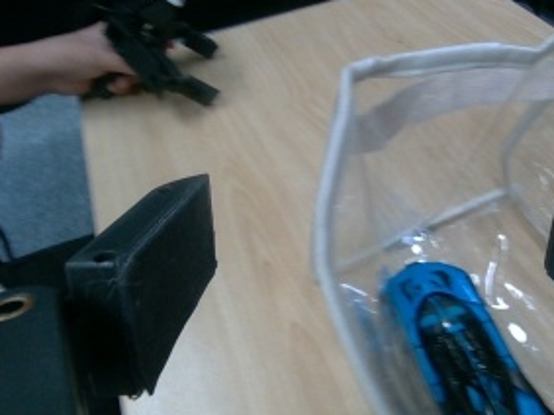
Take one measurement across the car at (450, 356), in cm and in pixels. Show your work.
Real size: about 6.0 cm
Opposite edges: (422, 373), (496, 329)
Size in the image = sqrt((496 - 422)^2 + (373 - 329)^2) = 86 px
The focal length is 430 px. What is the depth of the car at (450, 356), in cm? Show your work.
Depth = focal length * real size / size in the image = 430 * 6.0 / 86 = 30.0 cm
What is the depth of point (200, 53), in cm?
54.5
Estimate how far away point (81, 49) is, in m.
0.439
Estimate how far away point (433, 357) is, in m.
0.277
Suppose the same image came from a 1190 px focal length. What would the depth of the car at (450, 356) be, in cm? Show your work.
Depth = focal length * real size / size in the image = 1190 * 6.0 / 86 = 83.0 cm
